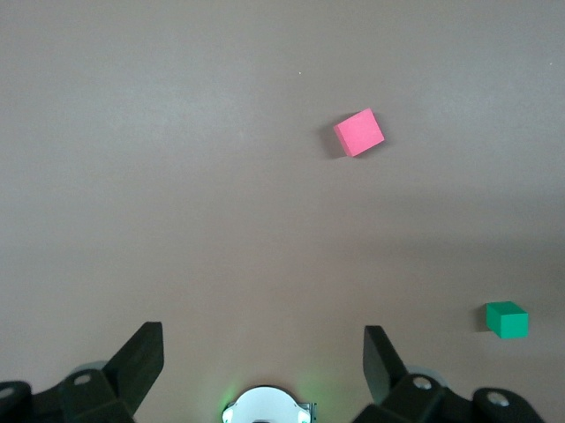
[request] Distance of the spot at column 348, row 322 from the lens? (in centimetres) Return JSON.
[reply] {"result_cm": 69.4}
[request] How long would a straight line from the spot at column 348, row 322 to the spot at column 452, row 70 be? (in centimetres) Return JSON.
[reply] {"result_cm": 50.9}
[request] How far does the camera sit from the spot at column 225, row 141? (in centimetres) Return JSON.
[reply] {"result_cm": 63.2}
[request] The spot at column 37, row 70 or the spot at column 77, row 330, which one's closer? Return JSON.
[reply] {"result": "spot at column 37, row 70"}
